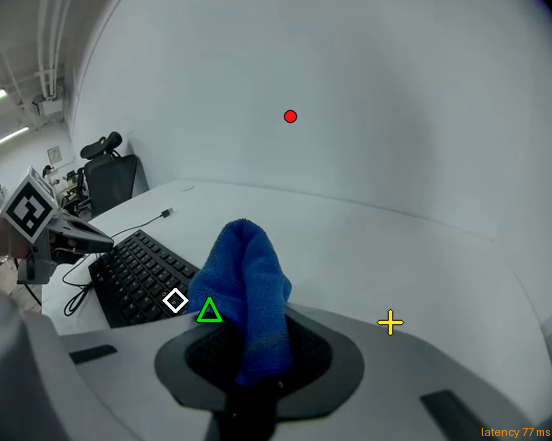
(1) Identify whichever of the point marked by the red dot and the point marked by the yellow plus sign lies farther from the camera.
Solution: The point marked by the red dot.
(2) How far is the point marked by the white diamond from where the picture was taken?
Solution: 5.5 inches.
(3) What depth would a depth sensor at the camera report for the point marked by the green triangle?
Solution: 2.4 inches.
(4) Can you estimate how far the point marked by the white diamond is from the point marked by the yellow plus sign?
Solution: 9.6 inches.
